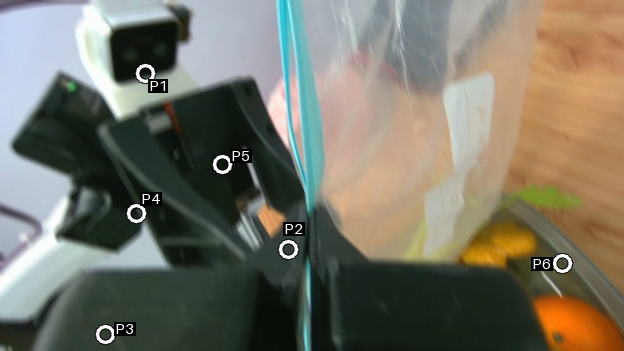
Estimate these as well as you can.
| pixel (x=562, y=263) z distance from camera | 29.7 centimeters |
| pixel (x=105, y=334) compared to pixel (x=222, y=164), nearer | pixel (x=105, y=334) |
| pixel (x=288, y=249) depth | 9.2 centimeters |
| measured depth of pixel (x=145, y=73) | 19.5 centimeters |
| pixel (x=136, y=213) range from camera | 27.9 centimeters |
